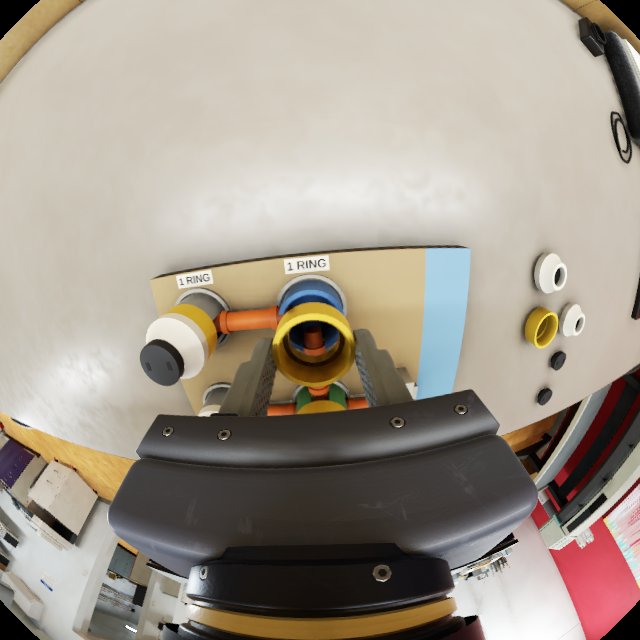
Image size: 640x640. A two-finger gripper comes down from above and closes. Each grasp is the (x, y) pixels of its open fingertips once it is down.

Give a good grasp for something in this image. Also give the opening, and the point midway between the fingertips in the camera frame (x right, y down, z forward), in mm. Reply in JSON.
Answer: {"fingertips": [[546, 372], [563, 343]], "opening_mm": 53, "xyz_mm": [370, 60, 279]}

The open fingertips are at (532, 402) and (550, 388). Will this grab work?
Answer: Yes

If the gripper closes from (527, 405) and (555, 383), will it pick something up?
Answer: Yes

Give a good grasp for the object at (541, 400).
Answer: [[532, 405], [551, 382]]

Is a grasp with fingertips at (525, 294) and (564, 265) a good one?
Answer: Yes

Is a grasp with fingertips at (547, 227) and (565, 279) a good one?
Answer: No

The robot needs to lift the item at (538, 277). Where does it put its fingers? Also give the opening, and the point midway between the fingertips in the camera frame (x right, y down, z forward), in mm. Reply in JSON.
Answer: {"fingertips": [[538, 298], [550, 243]], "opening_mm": 70, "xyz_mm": [275, -60, 224]}

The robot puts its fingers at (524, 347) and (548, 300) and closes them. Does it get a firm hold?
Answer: Yes

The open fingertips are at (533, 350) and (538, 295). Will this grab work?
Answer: Yes

